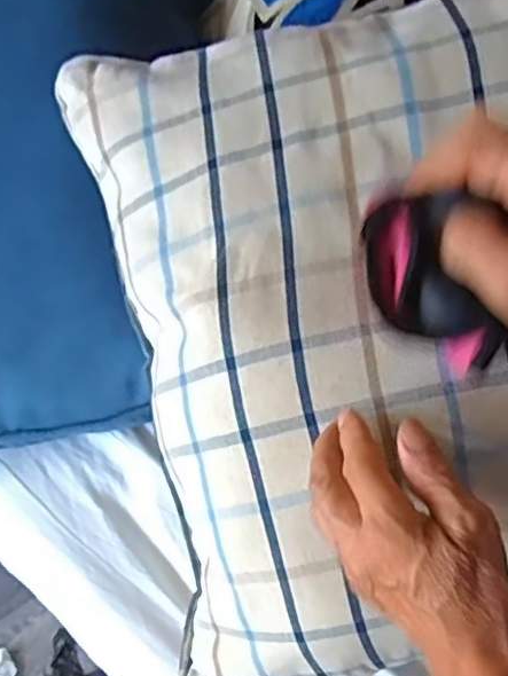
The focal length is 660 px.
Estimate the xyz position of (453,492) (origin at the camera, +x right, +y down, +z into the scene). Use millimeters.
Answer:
(92, 71, 287)

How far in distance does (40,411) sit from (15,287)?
0.316 ft

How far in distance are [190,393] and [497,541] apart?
8.27 inches

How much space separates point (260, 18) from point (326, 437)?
439 mm

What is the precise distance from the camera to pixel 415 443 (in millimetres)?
304

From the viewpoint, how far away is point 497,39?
0.438 m

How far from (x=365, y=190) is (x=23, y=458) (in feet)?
1.246

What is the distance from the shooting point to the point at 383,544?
0.279 metres

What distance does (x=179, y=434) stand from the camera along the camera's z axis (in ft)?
1.397

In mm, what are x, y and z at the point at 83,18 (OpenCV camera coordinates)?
(-123, -223, 612)

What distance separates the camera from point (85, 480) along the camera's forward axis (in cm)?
58.5

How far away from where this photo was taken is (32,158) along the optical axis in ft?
1.877

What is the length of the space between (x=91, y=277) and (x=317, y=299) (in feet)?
0.710

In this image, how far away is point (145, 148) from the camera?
474mm

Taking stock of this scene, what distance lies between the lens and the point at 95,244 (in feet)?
1.800

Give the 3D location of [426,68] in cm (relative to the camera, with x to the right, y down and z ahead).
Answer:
(10.4, -14.6, 43.5)

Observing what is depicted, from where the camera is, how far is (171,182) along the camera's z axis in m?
0.453
